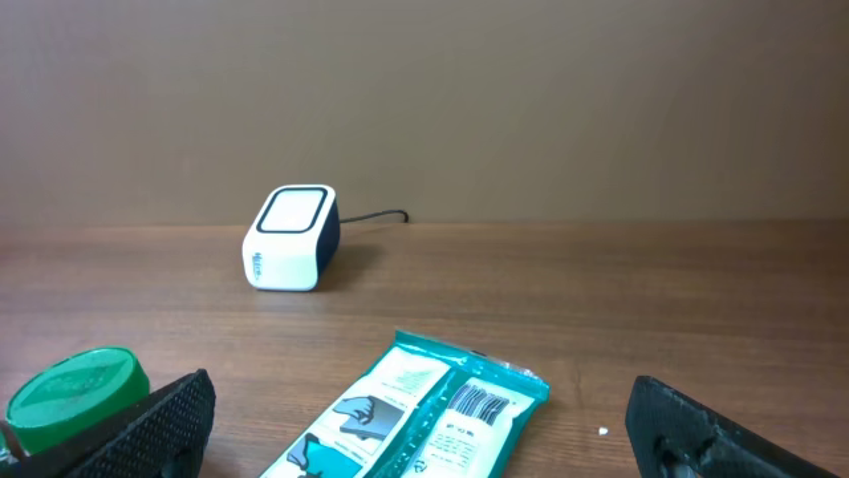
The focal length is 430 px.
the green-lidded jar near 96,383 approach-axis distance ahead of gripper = 12.1cm.
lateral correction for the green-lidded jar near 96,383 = Left.
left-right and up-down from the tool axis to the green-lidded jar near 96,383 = Left 19.3cm; down 11.3cm.
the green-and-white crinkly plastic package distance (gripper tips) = 21.6cm.
